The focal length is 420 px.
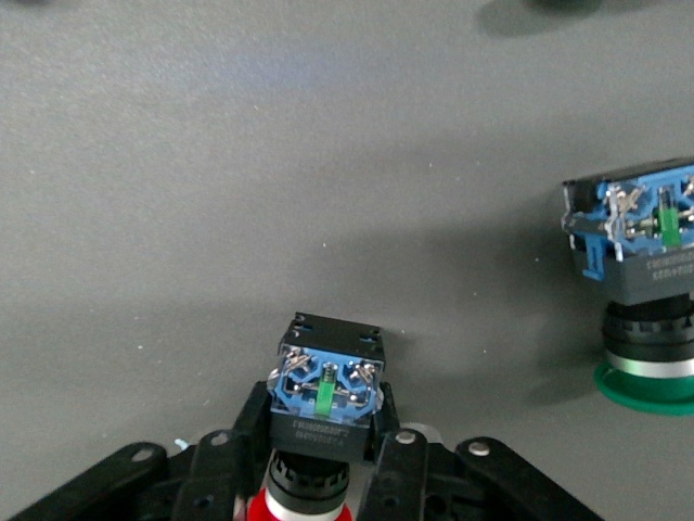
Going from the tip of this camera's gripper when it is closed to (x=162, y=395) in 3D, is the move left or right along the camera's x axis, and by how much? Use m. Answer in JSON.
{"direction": "left", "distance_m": 0.064}

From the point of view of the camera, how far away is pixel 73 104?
139 mm

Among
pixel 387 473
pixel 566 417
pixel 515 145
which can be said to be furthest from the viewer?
pixel 566 417

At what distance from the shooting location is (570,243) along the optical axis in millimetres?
151

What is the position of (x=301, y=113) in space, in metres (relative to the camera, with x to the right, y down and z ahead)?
(-0.016, -0.051, 0.140)

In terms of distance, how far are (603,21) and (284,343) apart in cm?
14.6

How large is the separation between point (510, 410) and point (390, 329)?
0.060 meters

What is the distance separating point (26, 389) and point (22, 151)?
91 millimetres

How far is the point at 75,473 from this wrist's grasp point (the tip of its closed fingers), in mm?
107

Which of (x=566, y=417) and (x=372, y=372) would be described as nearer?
(x=372, y=372)

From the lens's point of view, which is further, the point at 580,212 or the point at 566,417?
the point at 566,417

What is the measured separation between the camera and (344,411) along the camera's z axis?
0.435ft

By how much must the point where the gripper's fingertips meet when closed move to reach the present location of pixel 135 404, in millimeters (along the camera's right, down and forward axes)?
(-75, -7, 1)

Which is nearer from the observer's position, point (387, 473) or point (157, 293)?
point (387, 473)

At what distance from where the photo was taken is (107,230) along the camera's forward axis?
14.9 cm

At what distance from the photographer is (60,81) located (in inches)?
5.42

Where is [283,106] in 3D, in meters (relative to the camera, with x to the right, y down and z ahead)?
(-0.022, -0.053, 0.140)

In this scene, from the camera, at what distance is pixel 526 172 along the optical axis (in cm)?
14.5

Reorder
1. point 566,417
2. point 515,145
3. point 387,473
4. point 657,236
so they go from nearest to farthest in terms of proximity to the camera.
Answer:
point 387,473 < point 657,236 < point 515,145 < point 566,417

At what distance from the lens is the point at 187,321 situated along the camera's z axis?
0.516ft

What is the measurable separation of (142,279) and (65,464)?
3.49 inches

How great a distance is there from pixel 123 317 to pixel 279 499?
8.7 centimetres

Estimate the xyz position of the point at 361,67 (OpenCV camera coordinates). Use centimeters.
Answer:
(0.4, -6.5, 13.7)

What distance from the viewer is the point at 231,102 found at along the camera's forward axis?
0.139 m

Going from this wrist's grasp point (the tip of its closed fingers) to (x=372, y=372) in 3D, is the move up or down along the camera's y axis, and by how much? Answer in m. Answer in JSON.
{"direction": "up", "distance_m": 0.028}

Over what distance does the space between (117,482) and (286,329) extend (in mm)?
72

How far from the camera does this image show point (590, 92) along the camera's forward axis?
5.49 inches
